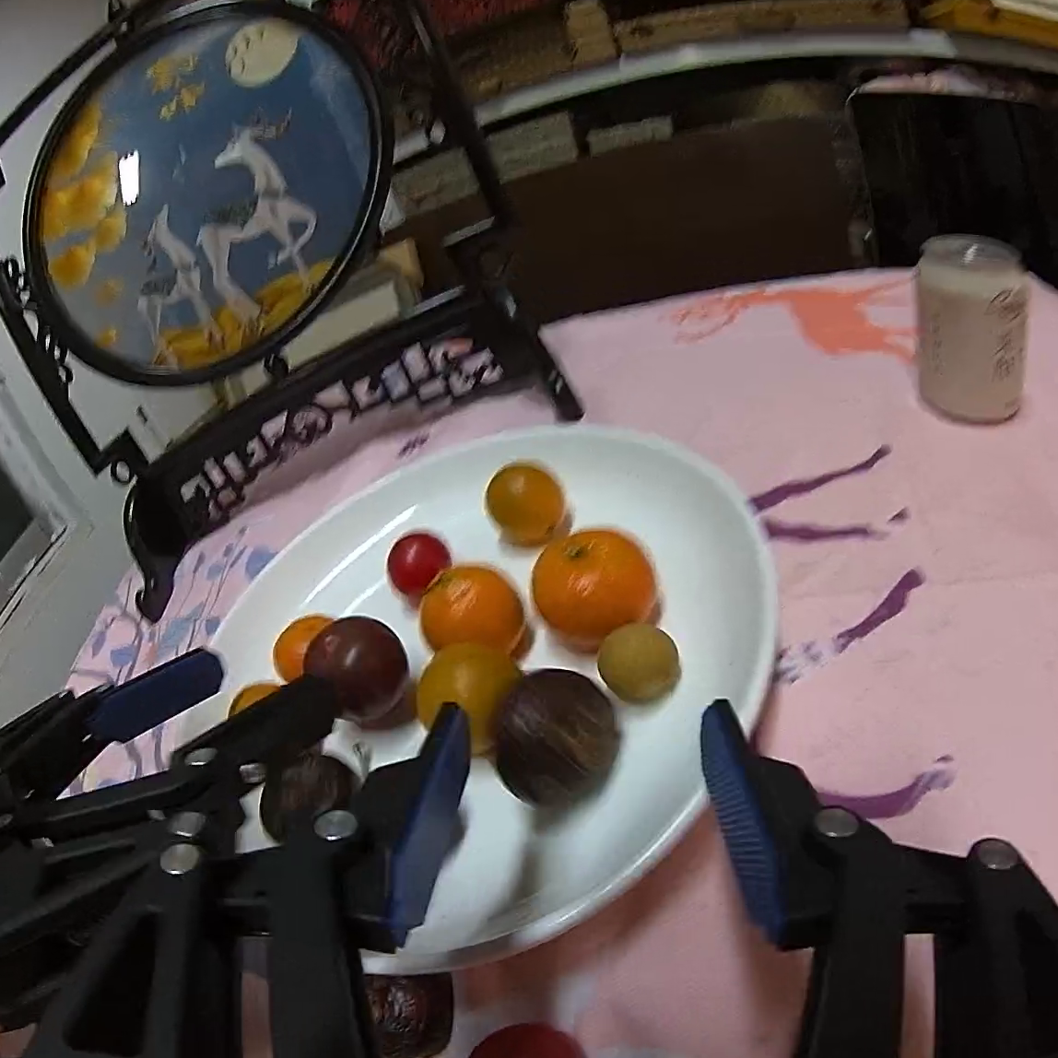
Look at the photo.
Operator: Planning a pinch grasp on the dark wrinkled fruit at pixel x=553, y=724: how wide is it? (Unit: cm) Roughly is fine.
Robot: 4 cm
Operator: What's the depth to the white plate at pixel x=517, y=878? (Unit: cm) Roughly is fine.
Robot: 15 cm
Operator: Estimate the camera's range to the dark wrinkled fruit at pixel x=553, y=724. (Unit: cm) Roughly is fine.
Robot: 16 cm
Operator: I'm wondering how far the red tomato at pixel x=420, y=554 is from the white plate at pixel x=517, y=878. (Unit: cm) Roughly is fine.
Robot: 14 cm
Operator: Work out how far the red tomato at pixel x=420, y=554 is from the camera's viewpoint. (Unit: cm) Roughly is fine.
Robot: 24 cm
